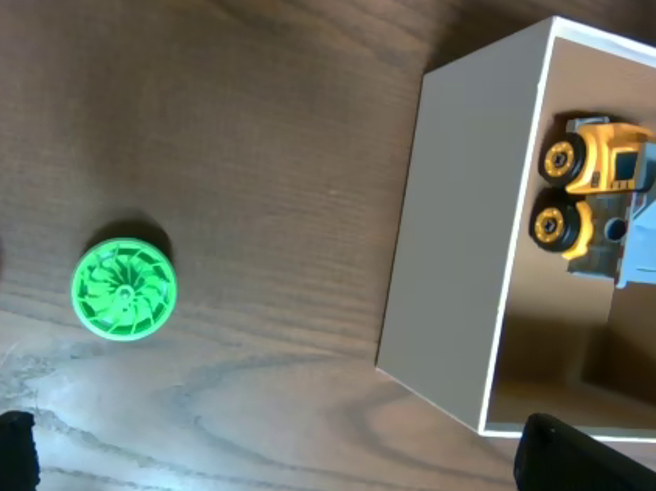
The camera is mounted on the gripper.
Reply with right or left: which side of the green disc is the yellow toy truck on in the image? right
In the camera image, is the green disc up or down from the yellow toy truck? down
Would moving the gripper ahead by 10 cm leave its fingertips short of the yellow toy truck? yep
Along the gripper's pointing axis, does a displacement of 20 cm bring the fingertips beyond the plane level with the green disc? yep
